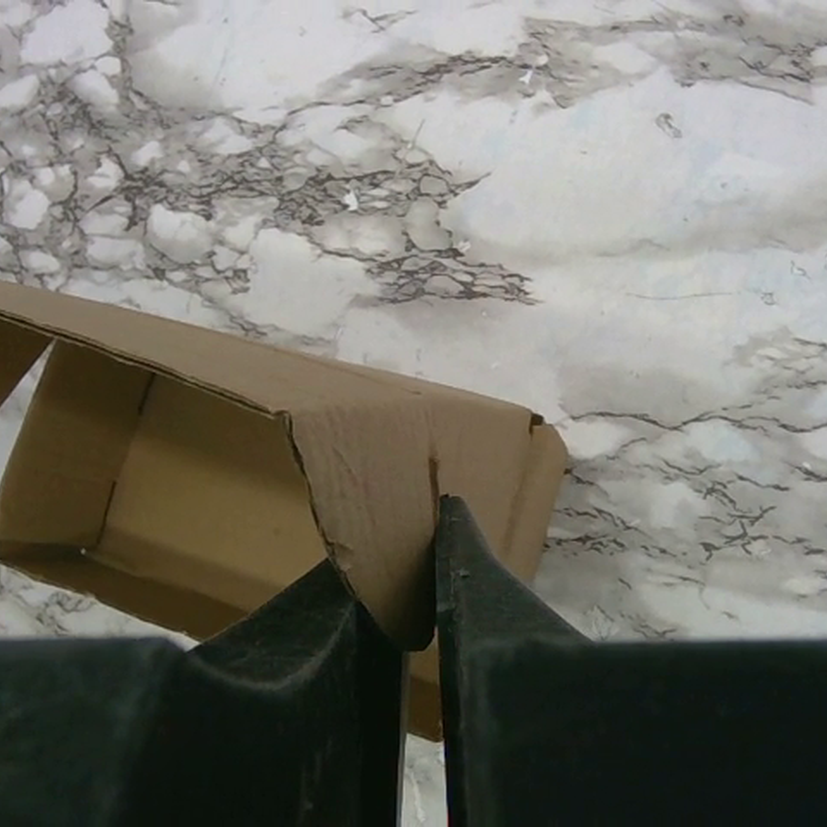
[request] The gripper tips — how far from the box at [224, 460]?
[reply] 0.154 m.
